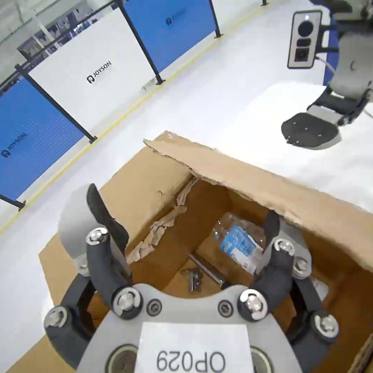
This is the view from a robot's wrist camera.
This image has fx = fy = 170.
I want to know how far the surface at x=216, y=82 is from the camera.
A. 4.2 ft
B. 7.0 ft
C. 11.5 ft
B

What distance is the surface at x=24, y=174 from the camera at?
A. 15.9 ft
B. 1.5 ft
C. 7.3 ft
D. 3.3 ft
C

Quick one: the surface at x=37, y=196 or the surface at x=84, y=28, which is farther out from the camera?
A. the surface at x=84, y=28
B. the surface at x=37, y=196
B

